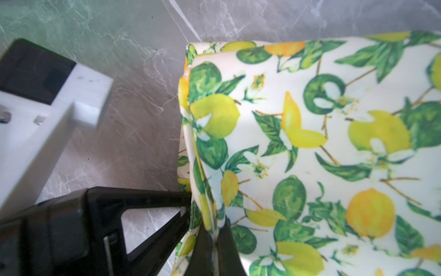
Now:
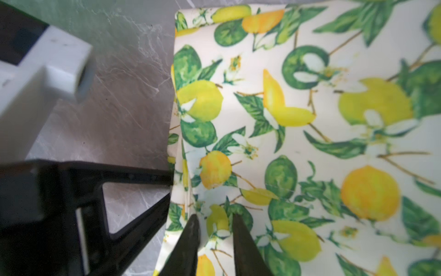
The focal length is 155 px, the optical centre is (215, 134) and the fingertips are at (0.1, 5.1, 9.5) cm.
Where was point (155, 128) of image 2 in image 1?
[160, 145]
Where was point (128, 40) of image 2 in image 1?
[133, 62]
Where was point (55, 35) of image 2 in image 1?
[81, 73]
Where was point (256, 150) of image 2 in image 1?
[266, 169]
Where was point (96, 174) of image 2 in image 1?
[118, 201]
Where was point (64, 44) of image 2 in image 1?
[89, 80]
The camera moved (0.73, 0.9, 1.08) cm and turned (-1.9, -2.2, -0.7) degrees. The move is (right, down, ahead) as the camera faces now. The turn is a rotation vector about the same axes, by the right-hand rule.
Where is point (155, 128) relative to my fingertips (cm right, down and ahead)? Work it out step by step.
Match in image 1: (160, 145)
Lens distortion: small
With the camera's turn undone = (160, 145) rotated by (1.9, 2.2, 0.7) degrees = (167, 139)
Parallax in x = 167 - 155 = 12 px
Pixels from centre = 167 - 215 = -48 px
Depth = (focal length * move right - pixels from centre * move ahead) / parallax = (155 * 0.73 - (-48) * 1.08) / 12 = (113.15 - (-51.84)) / 12 = 164.99 / 12 = 13.7 cm
Right of the camera = (x - centre x) * depth / focal length = (155 - 215) * 13.7 / 155 = -5.3 cm
Down from the camera = (y - centre y) * depth / focal length = (128 - 134) * 13.7 / 155 = -0.5 cm
Offset = (right, down, depth) - fingertips = (-5.3, -0.5, 13.7) - (0.1, 5.1, 9.5) = (-5.4, -5.6, 4.2) cm
Would closing now pinch that exact spot? no
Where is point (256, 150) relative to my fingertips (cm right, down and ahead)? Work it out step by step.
Match in image 1: (266, 169)
Lens distortion: small, but non-square pixels can throw off triangulation
Estimated depth ≈ 9.6 cm
Right of the camera = (x - centre x) * depth / focal length = (256 - 215) * 9.6 / 155 = 2.5 cm
Down from the camera = (y - centre y) * depth / focal length = (150 - 134) * 9.6 / 155 = 1.0 cm
Offset = (right, down, depth) - fingertips = (2.5, 1.0, 9.6) - (0.1, 5.1, 9.5) = (2.4, -4.1, 0.1) cm
Would closing now pinch that exact spot? no
